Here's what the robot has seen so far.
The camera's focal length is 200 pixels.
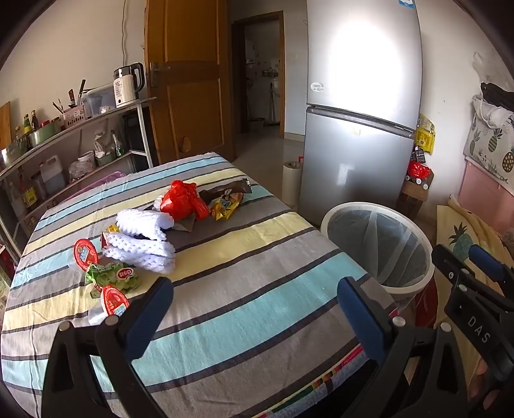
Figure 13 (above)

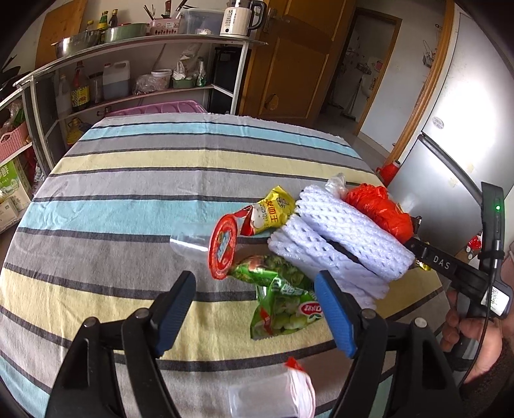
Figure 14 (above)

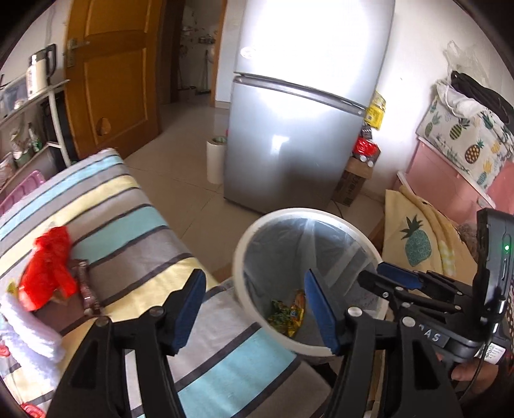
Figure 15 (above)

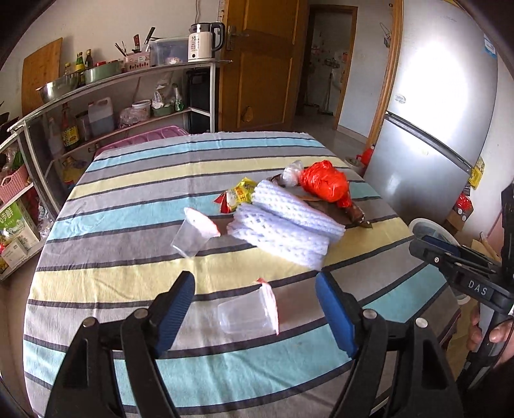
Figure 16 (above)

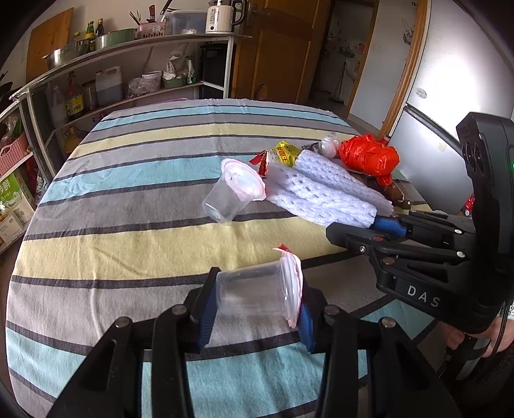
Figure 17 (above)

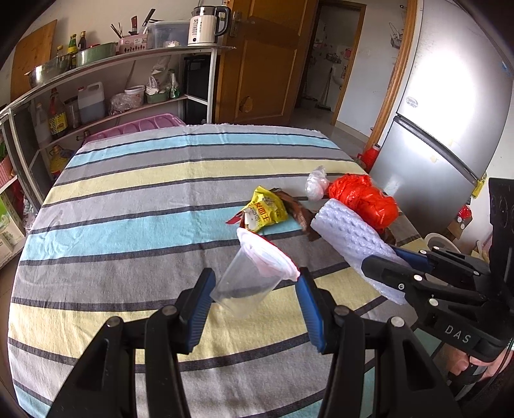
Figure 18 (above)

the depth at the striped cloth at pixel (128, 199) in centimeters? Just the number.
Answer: 20.4
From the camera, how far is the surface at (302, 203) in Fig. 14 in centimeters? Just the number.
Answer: 16.3
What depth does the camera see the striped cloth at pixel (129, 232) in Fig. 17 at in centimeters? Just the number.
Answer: 14.1
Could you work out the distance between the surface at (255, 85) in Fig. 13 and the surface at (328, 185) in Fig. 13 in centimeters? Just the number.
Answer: 304.3
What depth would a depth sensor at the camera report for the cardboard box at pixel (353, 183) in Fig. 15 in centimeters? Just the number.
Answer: 102.4
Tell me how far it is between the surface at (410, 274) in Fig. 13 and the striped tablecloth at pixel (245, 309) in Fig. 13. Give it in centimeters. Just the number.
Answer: 35.7
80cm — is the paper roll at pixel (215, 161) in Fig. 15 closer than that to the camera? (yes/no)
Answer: No.
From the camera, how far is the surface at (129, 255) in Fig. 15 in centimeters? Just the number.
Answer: 18.5
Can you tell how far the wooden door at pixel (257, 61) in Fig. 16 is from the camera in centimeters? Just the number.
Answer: 102.0
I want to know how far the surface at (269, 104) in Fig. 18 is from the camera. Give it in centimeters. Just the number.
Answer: 132.3
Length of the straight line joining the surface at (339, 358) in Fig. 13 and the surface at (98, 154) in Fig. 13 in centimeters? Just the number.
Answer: 145.1
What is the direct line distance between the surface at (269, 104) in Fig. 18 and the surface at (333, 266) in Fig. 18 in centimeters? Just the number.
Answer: 147.3
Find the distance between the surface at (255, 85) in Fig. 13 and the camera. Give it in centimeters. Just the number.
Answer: 291.3
